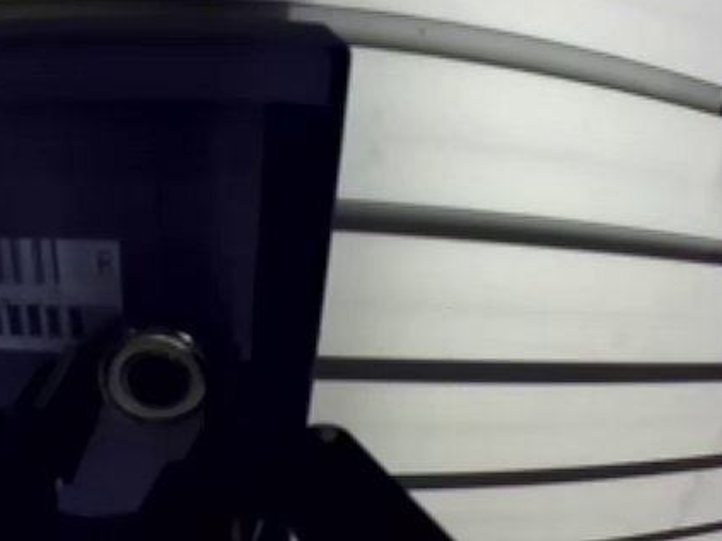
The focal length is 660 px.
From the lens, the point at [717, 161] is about 7.3in away.
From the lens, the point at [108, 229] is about 6.2in away.
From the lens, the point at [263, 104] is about 5.9in away.
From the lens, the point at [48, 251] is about 6.2in away.
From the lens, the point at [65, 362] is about 5.9in away.
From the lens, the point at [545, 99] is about 6.7in away.
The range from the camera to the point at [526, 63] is 6.7in.
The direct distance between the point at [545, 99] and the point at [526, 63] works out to 0.4in.
